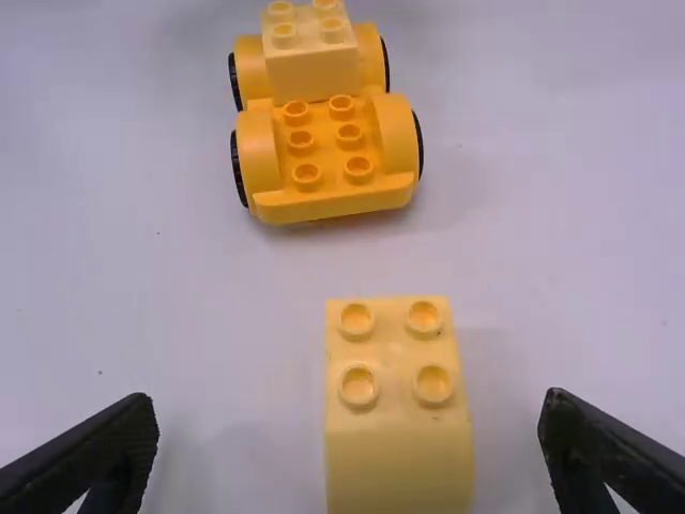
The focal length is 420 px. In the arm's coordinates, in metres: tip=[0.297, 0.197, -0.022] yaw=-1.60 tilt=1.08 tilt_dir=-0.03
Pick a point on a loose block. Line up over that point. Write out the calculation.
Loose block: pixel (397, 429)
Spot straight below the gripper: (346, 415)
Error right in the picture ≈ 0.011 m
Error up in the picture ≈ -0.005 m
Picture right, in the arm's axes = (cos(yaw), sin(yaw)) = (cos(-1.60), sin(-1.60)) = (-0.029, -1.000)
Picture up, in the arm's axes = (-sin(yaw), cos(yaw)) = (1.000, -0.029)
Move = error right × picture right + error up × picture up = 0.011 × (-0.029, -1.000) + (-0.005) × (1.000, -0.029) = (-0.005, -0.011) m
Target = tip + move = (0.297, 0.197) + (-0.005, -0.011) = (0.292, 0.186) m
Distance to move = √((-0.005)² + (-0.011)²) = 0.012 m
Lined up before moving (within 0.02 m)? 0.012 < 0.02, so yes
